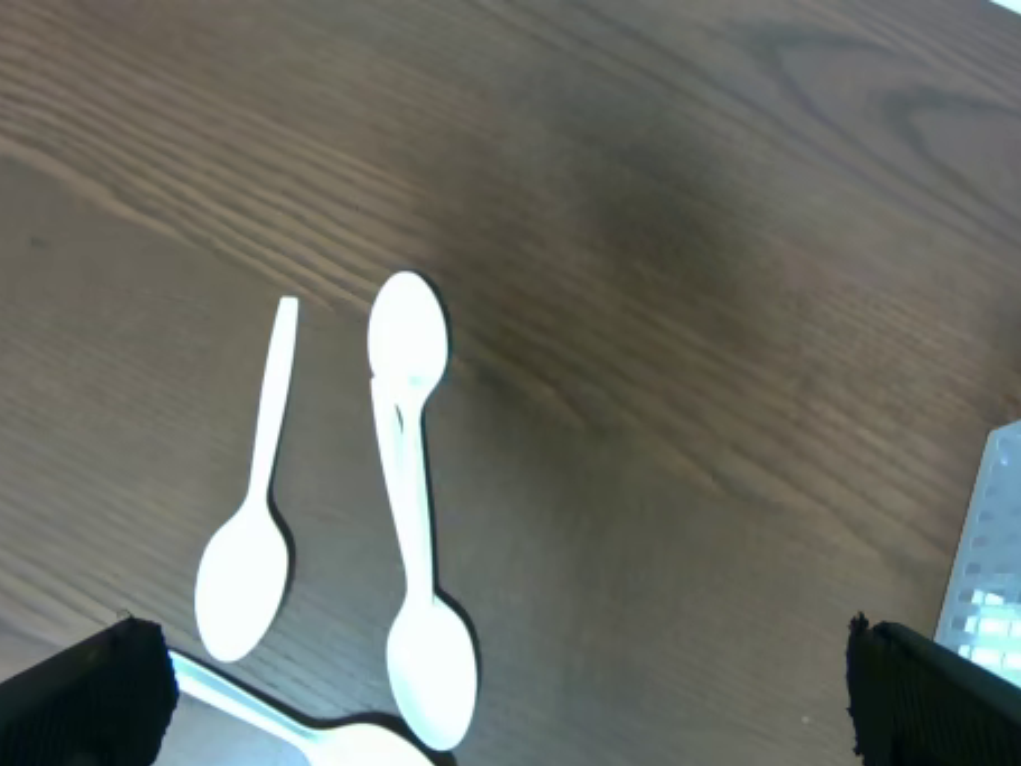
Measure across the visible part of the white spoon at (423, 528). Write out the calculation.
Real size ≈ 21.9 cm
Edge pixels: (407, 273), (437, 749)
Size in pixels = √((437 − 407)² + (749 − 273)²) = 477 px
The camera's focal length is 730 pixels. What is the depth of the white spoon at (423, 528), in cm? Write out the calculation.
Distance = focal length × real size / size in pixels = 730 × 21.9 / 477 = 33.5 cm
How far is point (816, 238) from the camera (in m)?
0.392
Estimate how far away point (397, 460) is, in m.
0.344
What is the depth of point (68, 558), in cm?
32.4
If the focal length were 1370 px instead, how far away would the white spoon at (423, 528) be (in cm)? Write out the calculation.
Distance = focal length × real size / size in pixels = 1370 × 21.9 / 477 = 62.9 cm
